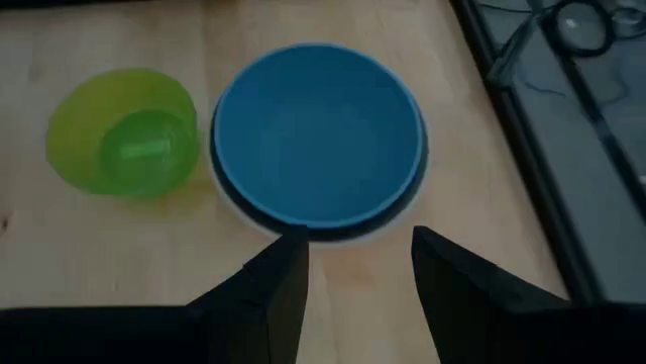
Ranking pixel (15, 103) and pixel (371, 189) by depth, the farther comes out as pixel (15, 103).
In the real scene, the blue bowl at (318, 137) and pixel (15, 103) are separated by 12.2 inches, point to point.
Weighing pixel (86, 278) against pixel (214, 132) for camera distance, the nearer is pixel (214, 132).
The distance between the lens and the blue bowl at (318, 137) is 10.9 inches.
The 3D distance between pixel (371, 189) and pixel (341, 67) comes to 4.4 inches.
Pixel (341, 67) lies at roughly 11.0 inches from the camera.
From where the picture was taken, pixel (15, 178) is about 11.8 inches away.
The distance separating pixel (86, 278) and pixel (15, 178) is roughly 4.8 inches.
